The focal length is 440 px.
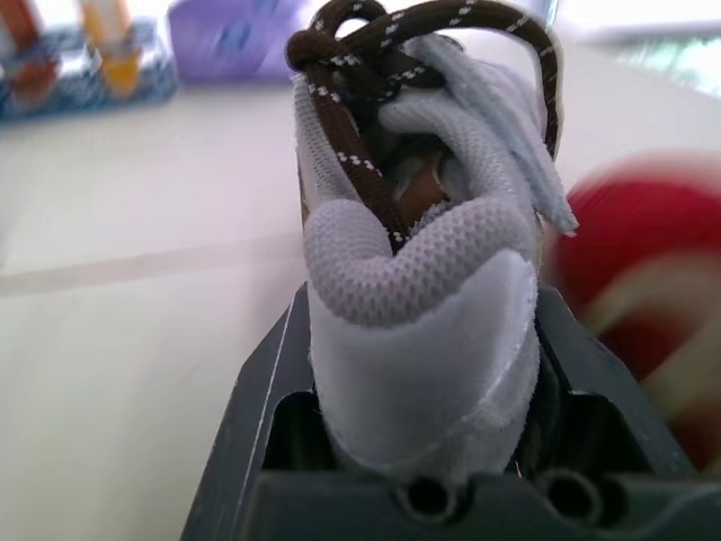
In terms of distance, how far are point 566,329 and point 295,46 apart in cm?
6.5

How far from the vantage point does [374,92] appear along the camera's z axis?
0.075 metres

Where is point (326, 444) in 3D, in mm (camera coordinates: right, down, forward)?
(-5, 26, 64)

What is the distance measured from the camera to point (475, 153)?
68mm

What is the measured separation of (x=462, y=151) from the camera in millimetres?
69

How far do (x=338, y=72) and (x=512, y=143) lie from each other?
3.1 centimetres

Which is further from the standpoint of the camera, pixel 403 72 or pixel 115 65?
pixel 115 65

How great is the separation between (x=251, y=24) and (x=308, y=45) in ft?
1.111

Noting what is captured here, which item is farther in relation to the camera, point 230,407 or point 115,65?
point 115,65

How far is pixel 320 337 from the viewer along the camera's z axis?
60 mm

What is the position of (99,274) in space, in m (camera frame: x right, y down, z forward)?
(-0.109, 0.002, 0.182)

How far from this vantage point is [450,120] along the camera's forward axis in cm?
7.1

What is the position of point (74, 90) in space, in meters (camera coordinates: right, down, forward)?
(-0.222, -0.139, 0.338)

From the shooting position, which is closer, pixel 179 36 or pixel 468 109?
pixel 468 109

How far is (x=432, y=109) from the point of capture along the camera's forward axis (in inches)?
2.87

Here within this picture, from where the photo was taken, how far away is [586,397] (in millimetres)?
61

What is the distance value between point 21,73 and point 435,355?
0.405 metres

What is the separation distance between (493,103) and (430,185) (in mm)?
17

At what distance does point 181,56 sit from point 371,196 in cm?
34.9

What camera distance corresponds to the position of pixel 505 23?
0.255ft

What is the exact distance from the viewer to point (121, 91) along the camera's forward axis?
35.0cm
